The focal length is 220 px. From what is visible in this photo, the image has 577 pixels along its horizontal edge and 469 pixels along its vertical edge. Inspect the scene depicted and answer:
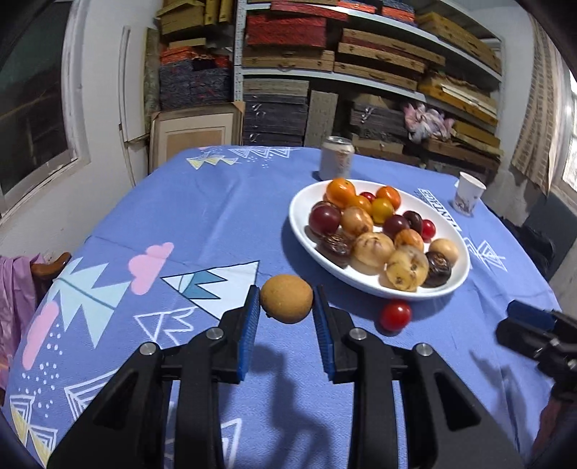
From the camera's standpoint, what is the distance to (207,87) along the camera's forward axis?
1157 millimetres

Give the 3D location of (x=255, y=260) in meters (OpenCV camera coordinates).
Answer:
(-0.035, 0.026, 0.253)

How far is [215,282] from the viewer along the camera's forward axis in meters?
0.222

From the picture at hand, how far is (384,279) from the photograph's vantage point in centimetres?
22.3

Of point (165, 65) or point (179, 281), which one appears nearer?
point (179, 281)

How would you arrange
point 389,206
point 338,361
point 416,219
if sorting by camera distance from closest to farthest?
point 338,361 → point 416,219 → point 389,206

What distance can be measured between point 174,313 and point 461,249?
0.360 metres

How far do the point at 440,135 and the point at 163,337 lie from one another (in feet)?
5.181

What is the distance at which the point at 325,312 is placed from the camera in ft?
0.309

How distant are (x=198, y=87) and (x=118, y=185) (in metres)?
0.830

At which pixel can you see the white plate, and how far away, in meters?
[299, 231], 0.240 meters

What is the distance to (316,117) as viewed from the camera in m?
1.230

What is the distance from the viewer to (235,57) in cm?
99.3

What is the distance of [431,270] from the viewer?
0.675ft

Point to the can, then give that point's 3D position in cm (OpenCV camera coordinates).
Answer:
[336, 157], at (9.8, -15.3, 39.7)

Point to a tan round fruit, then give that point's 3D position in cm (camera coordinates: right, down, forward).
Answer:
(287, 304), at (0.1, 3.4, 11.1)

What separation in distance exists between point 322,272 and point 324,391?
131 millimetres

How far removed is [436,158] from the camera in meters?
1.144

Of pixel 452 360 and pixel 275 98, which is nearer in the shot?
pixel 452 360

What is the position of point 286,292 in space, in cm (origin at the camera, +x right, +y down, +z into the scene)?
(0.1, 2.8, 11.2)
